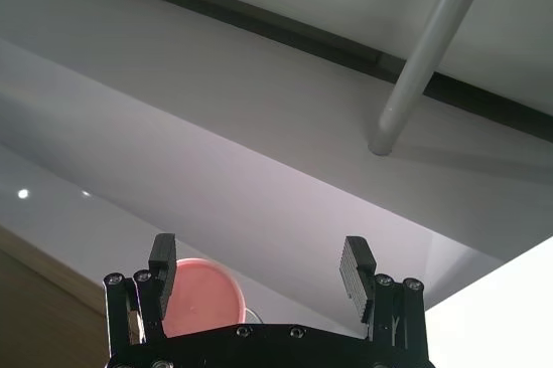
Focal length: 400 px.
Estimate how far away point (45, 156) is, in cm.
127.3
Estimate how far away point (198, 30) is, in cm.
97.9
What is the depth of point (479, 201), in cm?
72.6
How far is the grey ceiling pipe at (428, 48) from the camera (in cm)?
59.3
